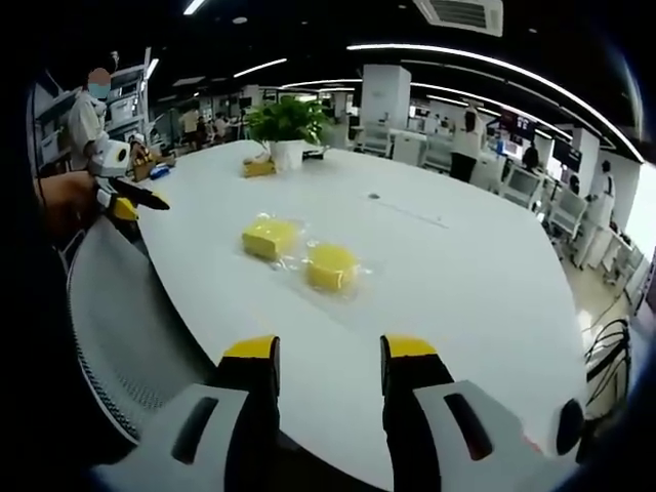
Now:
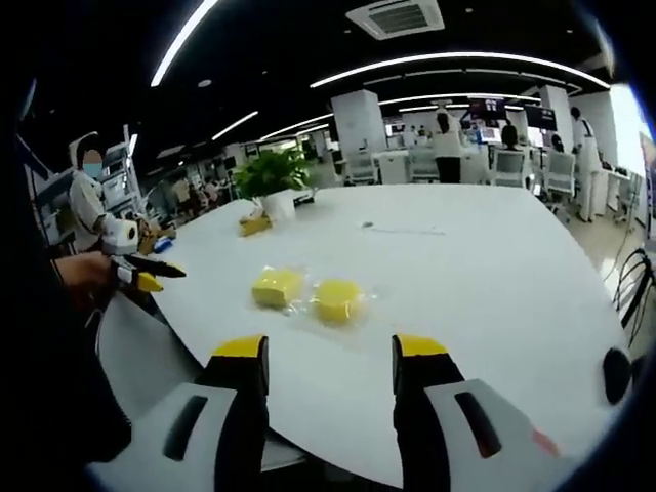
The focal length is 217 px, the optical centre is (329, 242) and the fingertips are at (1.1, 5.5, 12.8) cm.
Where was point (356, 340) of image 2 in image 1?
[344, 313]
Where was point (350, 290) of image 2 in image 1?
[345, 259]
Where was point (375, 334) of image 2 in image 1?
[364, 311]
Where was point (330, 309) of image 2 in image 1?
[322, 273]
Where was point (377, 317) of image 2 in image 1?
[368, 293]
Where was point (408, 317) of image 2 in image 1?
[397, 301]
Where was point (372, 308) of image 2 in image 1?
[364, 282]
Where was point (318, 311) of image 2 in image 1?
[308, 272]
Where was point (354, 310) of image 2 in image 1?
[346, 281]
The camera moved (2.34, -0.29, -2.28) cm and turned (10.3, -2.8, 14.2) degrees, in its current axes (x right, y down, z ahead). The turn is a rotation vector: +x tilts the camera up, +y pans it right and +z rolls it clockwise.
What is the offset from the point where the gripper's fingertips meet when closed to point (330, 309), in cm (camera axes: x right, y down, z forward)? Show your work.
Match in image 1: (322, 273)
Lens distortion: small
With the camera's turn undone = (322, 273) rotated by (-10.3, 2.8, -14.2) degrees = (346, 313)
Disparity in x = 346 − 330 = 16 px
Pixels from centre = 346 − 329 = 17 px
Depth = (focal length × move right − pixels from centre × move ahead) ÷ disparity = (217 × 2.34 − 17 × (-2.28)) ÷ 16 = (507.78 − (-38.76)) ÷ 16 = 546.54 ÷ 16 = 34.2 cm
Right of the camera ≈ 0.1 cm
Down from the camera ≈ 10.9 cm
Offset = (right, down, depth) − fingertips = (0.1, 10.9, 34.2) − (1.1, 5.5, 12.8) = (-1.0, 5.4, 21.4) cm
Would closing now pinch that exact spot? no
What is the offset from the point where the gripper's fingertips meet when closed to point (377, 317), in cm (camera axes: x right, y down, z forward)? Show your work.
Match in image 1: (368, 293)
Lens distortion: too large to triangulate
Estimated depth ≈ 33.1 cm
Right of the camera ≈ 7.7 cm
Down from the camera ≈ 12.2 cm
Offset = (right, down, depth) − fingertips = (7.7, 12.2, 33.1) − (1.1, 5.5, 12.8) = (6.6, 6.7, 20.3) cm
Would closing now pinch that exact spot? no
